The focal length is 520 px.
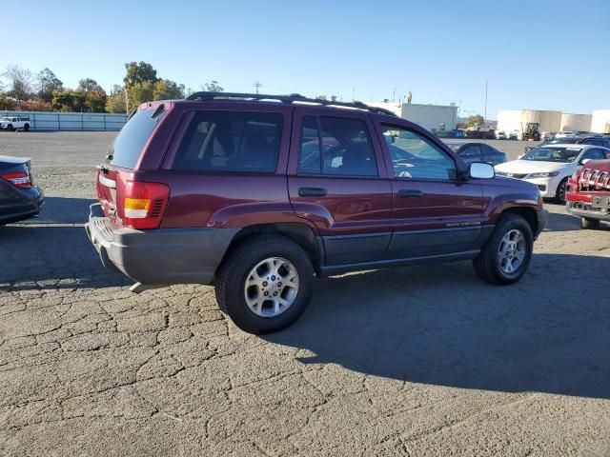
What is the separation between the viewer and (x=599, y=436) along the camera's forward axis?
10.2 ft

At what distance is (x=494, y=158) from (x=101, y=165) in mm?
13988

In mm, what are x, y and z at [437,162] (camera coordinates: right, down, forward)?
(1363, -679, 5371)

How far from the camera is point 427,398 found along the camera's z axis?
3467 millimetres

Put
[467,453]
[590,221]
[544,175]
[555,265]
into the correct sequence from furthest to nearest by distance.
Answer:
1. [544,175]
2. [590,221]
3. [555,265]
4. [467,453]

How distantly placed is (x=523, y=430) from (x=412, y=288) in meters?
2.66

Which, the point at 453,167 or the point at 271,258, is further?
the point at 453,167

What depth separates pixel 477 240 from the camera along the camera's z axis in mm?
5707

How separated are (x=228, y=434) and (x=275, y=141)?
2373mm

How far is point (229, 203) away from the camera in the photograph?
4078mm

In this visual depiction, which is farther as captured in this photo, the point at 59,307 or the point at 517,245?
the point at 517,245

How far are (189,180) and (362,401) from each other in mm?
2008

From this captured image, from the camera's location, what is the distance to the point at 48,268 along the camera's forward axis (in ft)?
19.5

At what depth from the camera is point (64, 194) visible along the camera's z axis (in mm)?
11484

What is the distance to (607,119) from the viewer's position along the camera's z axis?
246 feet

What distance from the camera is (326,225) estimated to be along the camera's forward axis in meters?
4.54

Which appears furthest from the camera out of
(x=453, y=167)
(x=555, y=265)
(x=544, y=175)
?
(x=544, y=175)

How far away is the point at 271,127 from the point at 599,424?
3166mm

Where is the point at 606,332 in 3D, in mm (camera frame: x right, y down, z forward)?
(2693, 932, 4676)

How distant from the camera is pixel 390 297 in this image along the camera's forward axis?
5422mm

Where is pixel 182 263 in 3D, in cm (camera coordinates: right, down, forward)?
(-93, 27, 399)

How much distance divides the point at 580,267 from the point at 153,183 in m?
5.74
